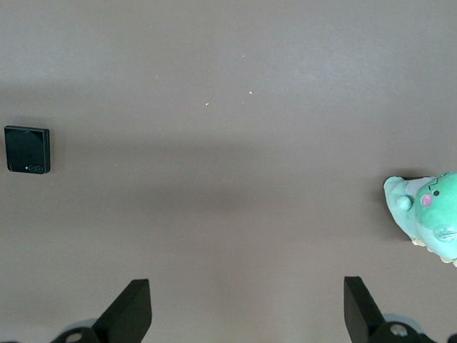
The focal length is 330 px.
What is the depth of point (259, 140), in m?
0.59
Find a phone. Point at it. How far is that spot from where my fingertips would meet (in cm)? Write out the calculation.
Where the fingertips would meet: at (247, 283), depth ≈ 16.4 cm
Phone: at (26, 149), depth ≈ 59.0 cm
Forward = object depth - fingertip depth = 59.0 - 16.4 = 42.6 cm
Right of the fingertips ≈ -42.8 cm
Down from the fingertips ≈ -8.6 cm
Straight-line distance = √(forward² + right² + down²) = √(42.6² + (-42.8)² + (-8.6)²) = 61.0 cm
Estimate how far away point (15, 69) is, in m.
0.58
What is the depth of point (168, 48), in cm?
56.8
